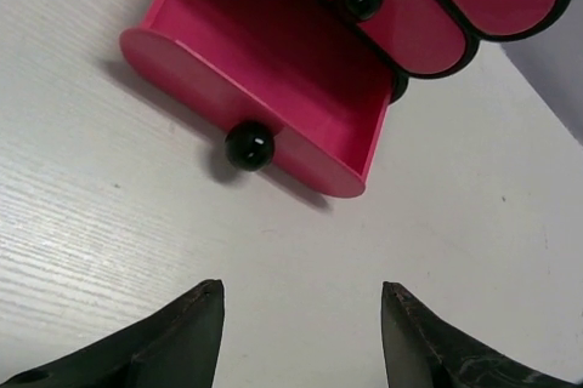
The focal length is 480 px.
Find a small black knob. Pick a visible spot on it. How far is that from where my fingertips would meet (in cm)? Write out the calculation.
Where the fingertips would meet: at (300, 292), depth ≈ 14.9 cm
Small black knob: at (249, 143), depth ≈ 28.3 cm
Ahead = object depth - fingertip depth = 28.3 - 14.9 = 13.4 cm
Right of the fingertips ≈ -3.5 cm
Down from the fingertips ≈ -7.3 cm
Total distance = √(ahead² + right² + down²) = √(13.4² + (-3.5)² + (-7.3)²) = 15.7 cm
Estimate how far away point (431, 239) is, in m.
0.447
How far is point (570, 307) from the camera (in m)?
0.636
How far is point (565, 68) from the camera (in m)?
0.683
